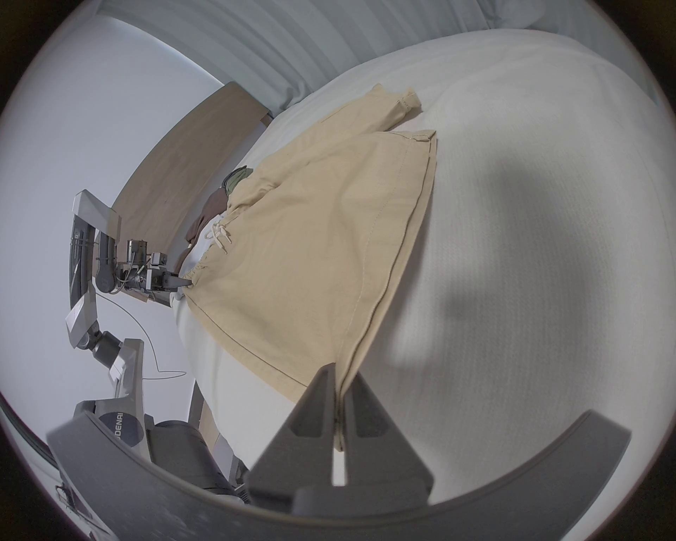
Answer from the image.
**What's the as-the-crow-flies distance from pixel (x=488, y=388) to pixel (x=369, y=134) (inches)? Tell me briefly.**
~8.7 in

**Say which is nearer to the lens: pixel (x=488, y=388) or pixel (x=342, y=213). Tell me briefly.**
Pixel (x=488, y=388) is closest.

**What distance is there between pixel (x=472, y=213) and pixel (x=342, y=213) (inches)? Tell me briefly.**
Somewhere around 3.8 in.

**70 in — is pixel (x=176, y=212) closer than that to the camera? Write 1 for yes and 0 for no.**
1

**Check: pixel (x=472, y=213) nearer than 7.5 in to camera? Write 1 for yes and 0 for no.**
1

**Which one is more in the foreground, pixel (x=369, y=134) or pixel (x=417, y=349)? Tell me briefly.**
Pixel (x=417, y=349) is closest.

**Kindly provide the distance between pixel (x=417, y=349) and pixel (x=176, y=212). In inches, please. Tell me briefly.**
That's roughly 46.3 in.

